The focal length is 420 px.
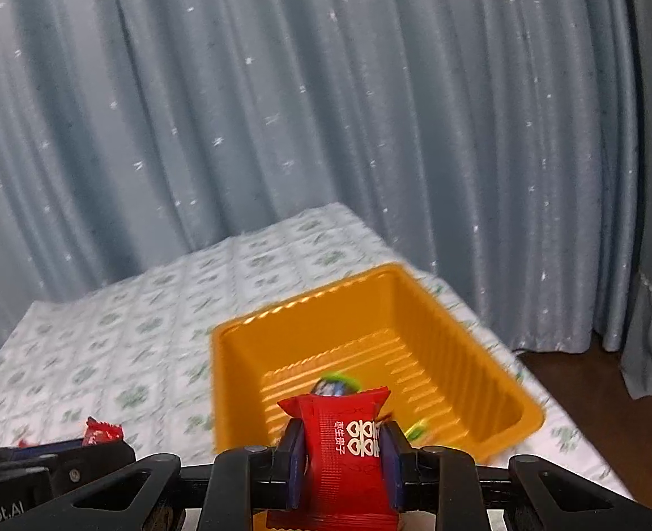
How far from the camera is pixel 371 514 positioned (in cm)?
10.3

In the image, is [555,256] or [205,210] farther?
[555,256]

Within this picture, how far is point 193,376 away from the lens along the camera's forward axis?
1.559ft

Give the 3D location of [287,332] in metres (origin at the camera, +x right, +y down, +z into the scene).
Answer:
(-0.041, 0.070, 0.444)

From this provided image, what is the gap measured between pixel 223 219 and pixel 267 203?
4.10 inches

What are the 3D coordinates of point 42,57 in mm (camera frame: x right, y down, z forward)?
(-628, -492, 710)

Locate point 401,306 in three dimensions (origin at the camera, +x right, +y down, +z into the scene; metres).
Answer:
(0.077, 0.041, 0.428)

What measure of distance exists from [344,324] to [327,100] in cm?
61.3

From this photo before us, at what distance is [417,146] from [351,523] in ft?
3.193

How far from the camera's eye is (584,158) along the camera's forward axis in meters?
1.017

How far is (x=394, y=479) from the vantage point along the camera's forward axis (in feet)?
0.307

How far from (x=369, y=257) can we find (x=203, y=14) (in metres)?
0.639

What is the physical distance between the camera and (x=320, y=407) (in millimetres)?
131

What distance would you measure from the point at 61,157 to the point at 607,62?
1.386m

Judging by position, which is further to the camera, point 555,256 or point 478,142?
point 555,256

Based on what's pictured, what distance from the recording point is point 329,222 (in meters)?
0.808

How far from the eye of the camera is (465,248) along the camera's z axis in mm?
1033

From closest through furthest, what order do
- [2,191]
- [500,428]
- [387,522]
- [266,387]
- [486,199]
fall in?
[387,522] < [500,428] < [266,387] < [2,191] < [486,199]

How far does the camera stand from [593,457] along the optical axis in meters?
0.245

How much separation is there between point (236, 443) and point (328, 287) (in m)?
0.206

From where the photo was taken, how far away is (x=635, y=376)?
1.083 metres

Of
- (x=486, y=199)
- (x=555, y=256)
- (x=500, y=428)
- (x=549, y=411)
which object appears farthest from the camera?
(x=555, y=256)

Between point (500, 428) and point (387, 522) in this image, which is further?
point (500, 428)
